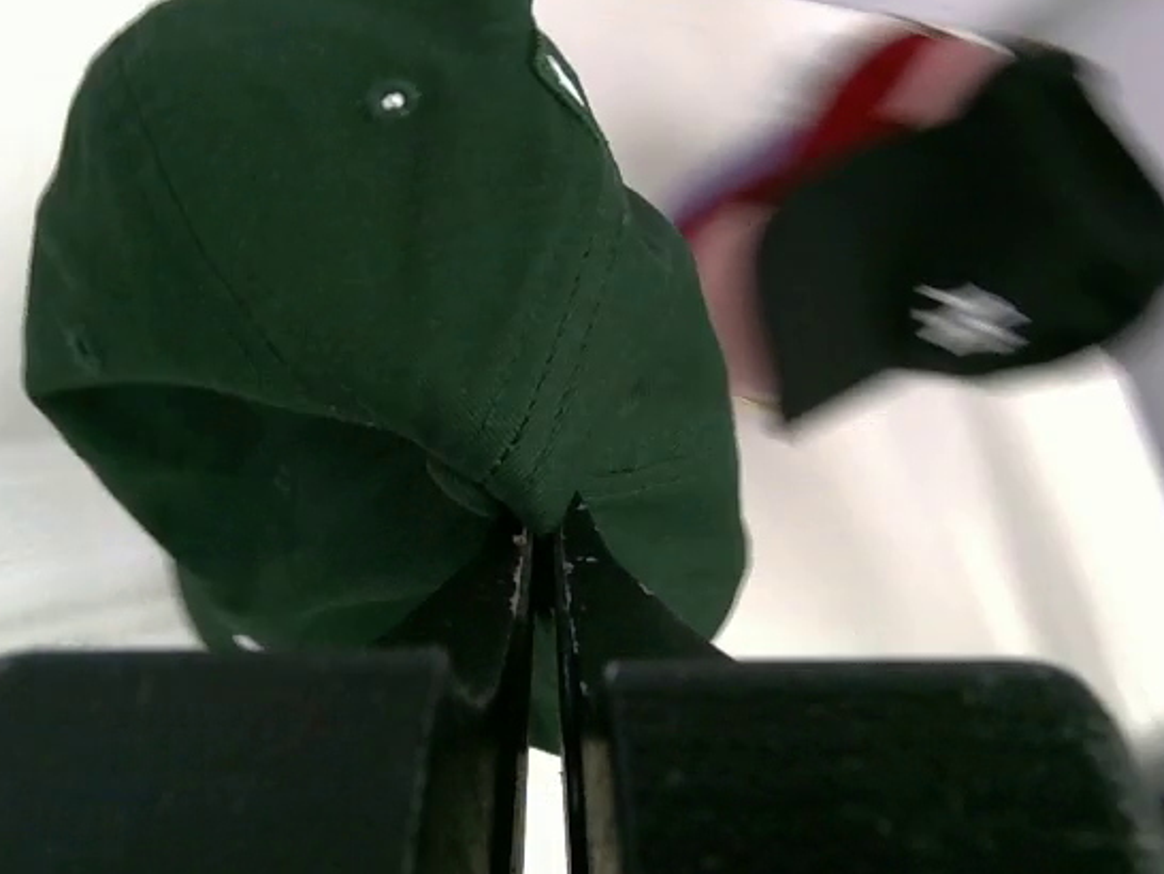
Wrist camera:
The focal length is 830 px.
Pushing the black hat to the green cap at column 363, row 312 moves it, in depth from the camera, closer
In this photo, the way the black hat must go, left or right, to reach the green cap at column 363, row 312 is left.
